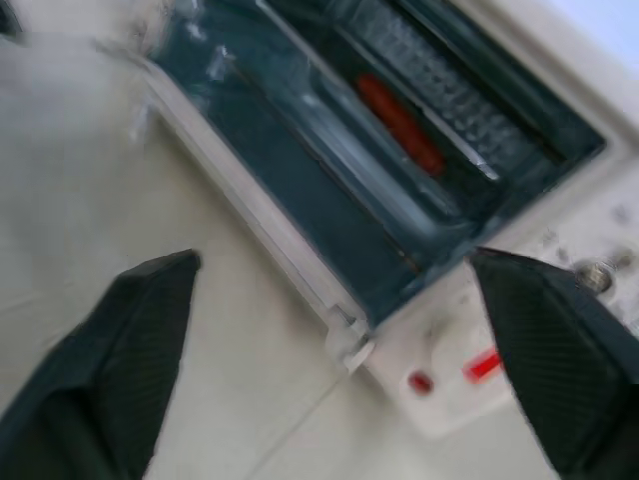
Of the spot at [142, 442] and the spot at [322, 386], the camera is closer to the spot at [142, 442].
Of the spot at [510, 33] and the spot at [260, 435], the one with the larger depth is the spot at [260, 435].
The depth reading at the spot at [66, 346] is 60 millimeters.
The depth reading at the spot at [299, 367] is 246 millimeters.
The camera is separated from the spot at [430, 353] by 212 millimeters.
